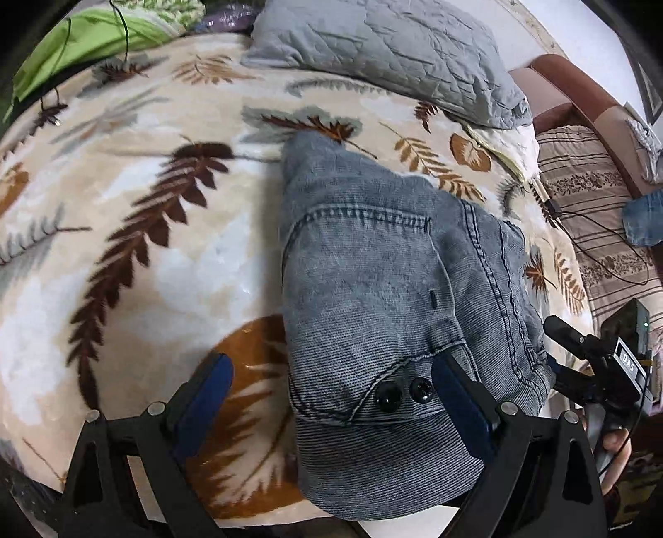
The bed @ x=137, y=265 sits 12.4 centimetres from the camera.
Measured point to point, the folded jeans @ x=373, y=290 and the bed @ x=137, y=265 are 14.3 centimetres apart.
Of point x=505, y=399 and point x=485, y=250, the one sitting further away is point x=485, y=250.
